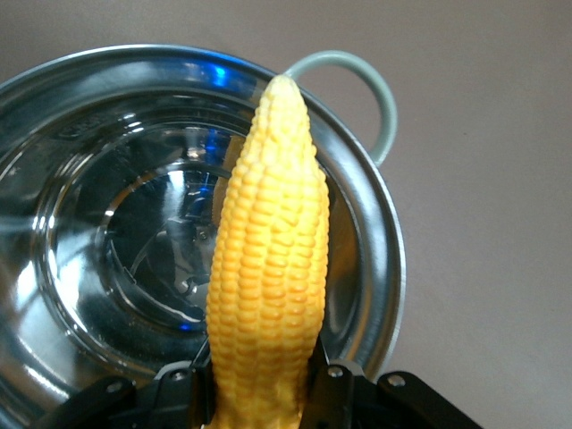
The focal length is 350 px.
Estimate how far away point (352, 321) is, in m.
0.20
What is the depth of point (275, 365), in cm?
11.9
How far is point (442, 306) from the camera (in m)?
0.35
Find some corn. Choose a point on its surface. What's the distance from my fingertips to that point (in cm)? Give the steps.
Where the fingertips would meet: pixel (265, 341), depth ≈ 16.4 cm
Corn: pixel (266, 268), depth ≈ 11.6 cm
Forward = object depth - fingertip depth = 11.6 - 16.4 = -4.8 cm
Right of the fingertips ≈ 0.4 cm
Down from the fingertips ≈ -4.2 cm
Distance = √(forward² + right² + down²) = √((-4.8)² + 0.4² + (-4.2)²) = 6.4 cm
